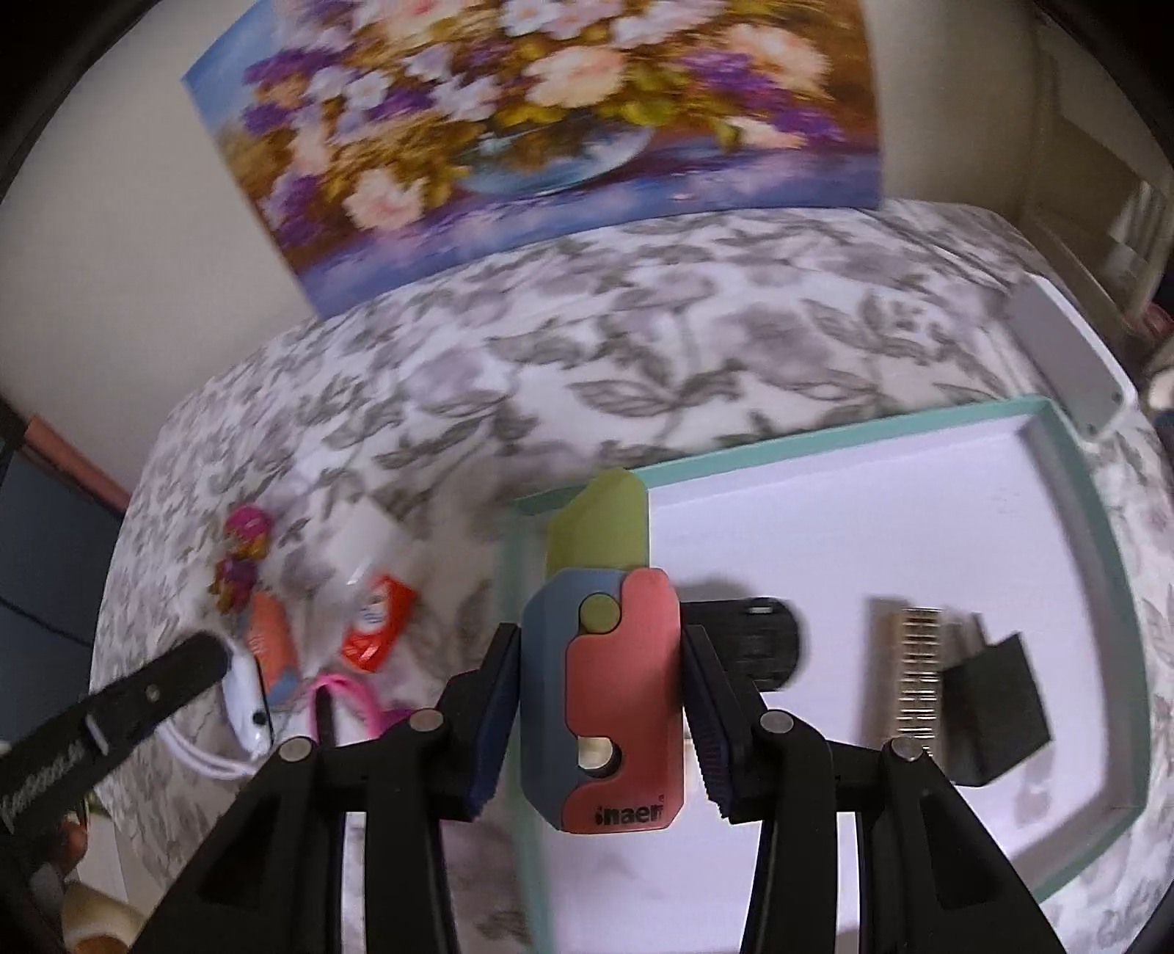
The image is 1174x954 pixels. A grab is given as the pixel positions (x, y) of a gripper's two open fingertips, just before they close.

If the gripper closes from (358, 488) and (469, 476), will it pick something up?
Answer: No

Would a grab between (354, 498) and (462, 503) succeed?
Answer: No

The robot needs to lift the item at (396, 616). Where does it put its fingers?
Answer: [[330, 569], [438, 586]]

